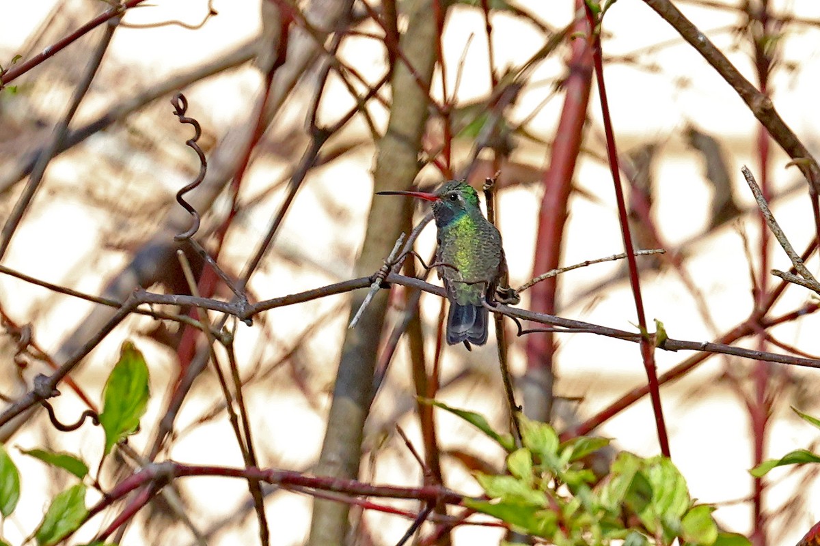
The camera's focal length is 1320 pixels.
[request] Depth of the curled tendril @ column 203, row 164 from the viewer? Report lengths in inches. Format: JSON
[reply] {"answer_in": 22.3}
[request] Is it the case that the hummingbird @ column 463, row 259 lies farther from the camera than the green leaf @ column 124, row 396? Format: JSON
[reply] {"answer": true}
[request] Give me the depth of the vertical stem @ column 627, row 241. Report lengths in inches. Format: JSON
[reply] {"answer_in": 20.1}
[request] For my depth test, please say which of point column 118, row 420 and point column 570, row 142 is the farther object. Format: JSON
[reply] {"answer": "point column 570, row 142"}
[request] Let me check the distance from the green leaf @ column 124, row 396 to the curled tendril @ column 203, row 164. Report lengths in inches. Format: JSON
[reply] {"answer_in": 5.0}
